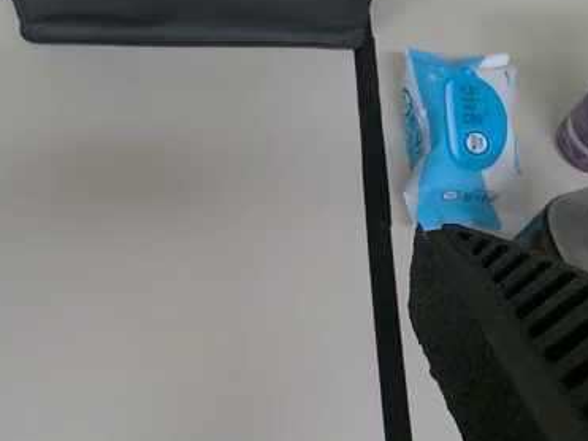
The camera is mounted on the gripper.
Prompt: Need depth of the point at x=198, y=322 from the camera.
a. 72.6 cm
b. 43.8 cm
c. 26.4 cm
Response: b. 43.8 cm

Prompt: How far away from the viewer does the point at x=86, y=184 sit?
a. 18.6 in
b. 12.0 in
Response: a. 18.6 in

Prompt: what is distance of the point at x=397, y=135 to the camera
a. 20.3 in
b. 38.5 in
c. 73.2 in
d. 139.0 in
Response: a. 20.3 in

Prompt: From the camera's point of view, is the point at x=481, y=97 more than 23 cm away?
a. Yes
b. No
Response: a. Yes

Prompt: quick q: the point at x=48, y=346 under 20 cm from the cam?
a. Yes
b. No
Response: b. No

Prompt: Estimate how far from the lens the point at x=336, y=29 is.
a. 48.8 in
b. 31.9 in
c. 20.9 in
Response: c. 20.9 in

